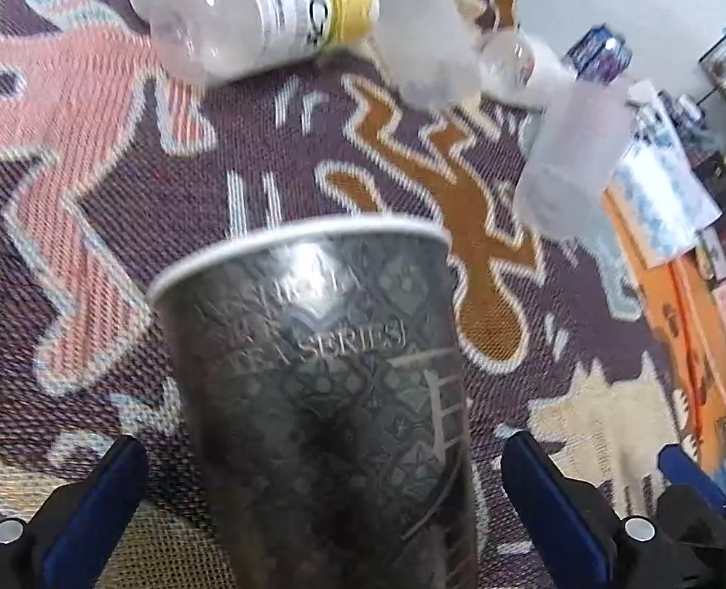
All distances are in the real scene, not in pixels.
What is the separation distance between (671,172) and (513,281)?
29.9 centimetres

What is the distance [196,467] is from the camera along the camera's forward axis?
137 mm

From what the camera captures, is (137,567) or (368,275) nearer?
(368,275)

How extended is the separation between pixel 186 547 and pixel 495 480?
143mm

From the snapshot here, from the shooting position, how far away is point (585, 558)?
68 mm

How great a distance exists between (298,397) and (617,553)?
0.071m

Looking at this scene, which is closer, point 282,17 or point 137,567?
point 137,567

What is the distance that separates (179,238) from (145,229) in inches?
0.59

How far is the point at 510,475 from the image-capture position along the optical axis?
10.9cm

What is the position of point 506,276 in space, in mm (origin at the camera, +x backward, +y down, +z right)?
(-260, -11, 86)

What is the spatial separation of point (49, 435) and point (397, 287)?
12.0cm

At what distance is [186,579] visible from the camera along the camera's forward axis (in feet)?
0.388

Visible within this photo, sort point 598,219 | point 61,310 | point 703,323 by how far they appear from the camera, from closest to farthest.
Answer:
point 61,310
point 598,219
point 703,323

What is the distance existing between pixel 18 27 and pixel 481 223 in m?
0.309

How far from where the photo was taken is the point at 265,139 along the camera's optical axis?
213 mm

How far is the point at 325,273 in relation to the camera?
8.7cm

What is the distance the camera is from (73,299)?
137 mm

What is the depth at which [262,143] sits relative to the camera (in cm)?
21.1

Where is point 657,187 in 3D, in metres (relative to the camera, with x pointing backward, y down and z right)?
(-0.386, -0.113, 0.311)

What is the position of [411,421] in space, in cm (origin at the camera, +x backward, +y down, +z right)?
(-9.0, 2.6, 1.0)

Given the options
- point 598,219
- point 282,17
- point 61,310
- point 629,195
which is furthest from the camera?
point 629,195

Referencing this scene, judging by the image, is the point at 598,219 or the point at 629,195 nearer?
the point at 598,219

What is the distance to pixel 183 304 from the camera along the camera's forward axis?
0.303 feet
